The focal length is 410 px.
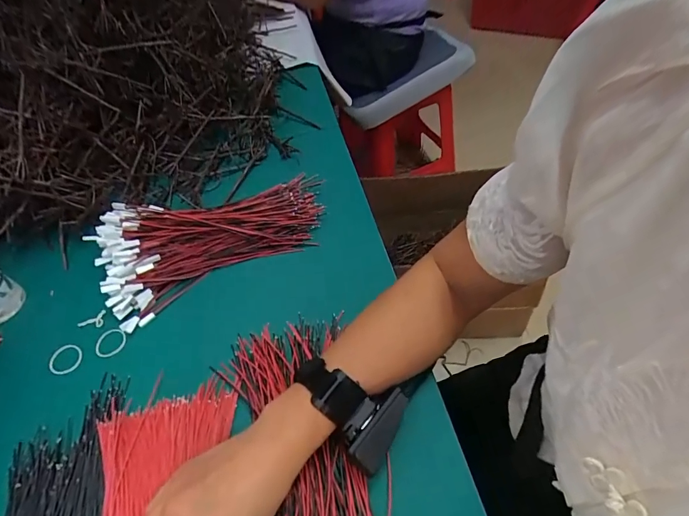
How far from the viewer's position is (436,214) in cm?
127.5

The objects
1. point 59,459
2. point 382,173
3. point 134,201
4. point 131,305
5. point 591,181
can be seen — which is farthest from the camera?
point 382,173

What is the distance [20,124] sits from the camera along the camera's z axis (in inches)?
19.05

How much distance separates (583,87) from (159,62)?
0.546m

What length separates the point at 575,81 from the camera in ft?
0.775

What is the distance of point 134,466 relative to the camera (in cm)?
35.9

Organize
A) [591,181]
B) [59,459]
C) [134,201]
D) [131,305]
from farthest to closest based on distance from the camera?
1. [134,201]
2. [131,305]
3. [59,459]
4. [591,181]

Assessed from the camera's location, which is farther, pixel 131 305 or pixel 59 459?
pixel 131 305

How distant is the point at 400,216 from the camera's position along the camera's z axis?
1.208 m

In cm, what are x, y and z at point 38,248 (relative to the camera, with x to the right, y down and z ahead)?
(-40.5, -1.3, 54.0)

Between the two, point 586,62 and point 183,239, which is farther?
point 183,239

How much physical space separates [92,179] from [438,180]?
2.883ft

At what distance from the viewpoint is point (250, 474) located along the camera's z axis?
28.9 centimetres

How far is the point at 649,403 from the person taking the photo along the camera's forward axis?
8.28 inches

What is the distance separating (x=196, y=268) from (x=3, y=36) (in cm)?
32.8

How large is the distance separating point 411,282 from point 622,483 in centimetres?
20.4

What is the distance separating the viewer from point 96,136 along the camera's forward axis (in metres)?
0.537

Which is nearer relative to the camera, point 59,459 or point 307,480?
point 307,480

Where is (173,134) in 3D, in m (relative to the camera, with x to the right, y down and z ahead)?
(-0.253, -0.182, 0.602)

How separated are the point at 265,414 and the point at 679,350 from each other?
10.84 inches

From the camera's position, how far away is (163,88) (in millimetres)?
582

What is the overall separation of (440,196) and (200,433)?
99.7 cm

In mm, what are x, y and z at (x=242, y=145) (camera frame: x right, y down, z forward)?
(-154, -170, 618)
